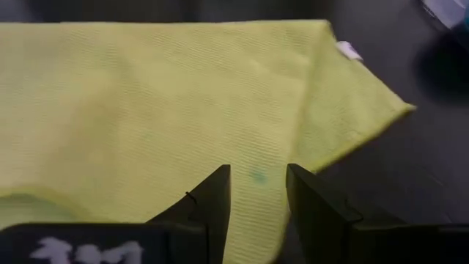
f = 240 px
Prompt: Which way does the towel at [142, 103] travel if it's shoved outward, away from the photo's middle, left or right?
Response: left

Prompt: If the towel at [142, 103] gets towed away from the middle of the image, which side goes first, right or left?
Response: left

